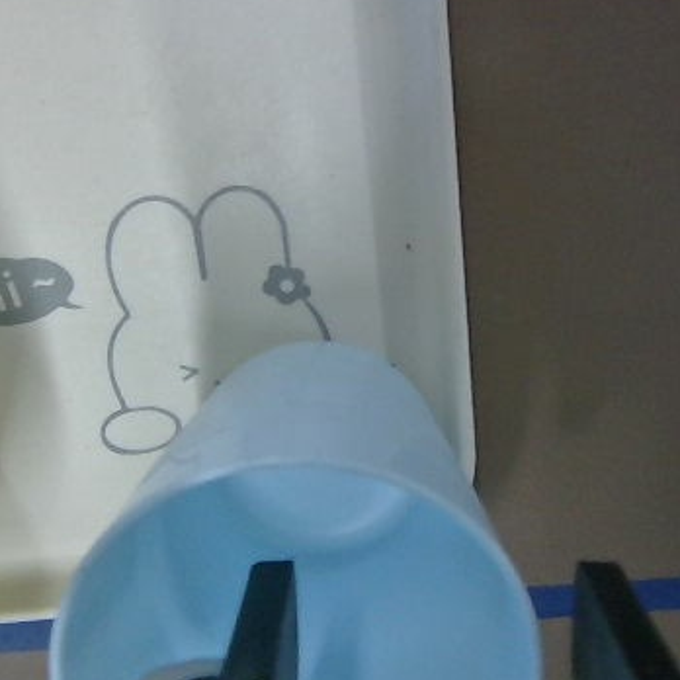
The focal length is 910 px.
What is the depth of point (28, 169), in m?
0.20
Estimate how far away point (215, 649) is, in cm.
18.4
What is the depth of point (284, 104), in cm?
19.8
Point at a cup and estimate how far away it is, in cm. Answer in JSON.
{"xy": [315, 460], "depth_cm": 13.3}
